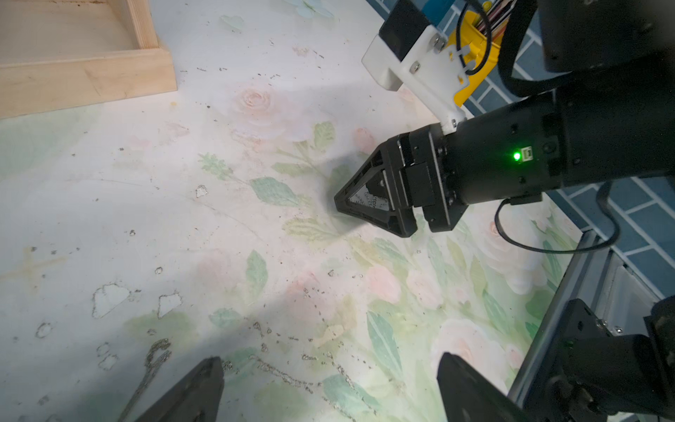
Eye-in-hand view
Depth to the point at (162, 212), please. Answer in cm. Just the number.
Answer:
19.2
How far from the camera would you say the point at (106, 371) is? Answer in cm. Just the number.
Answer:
14.1
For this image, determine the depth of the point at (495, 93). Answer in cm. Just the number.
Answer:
46.7
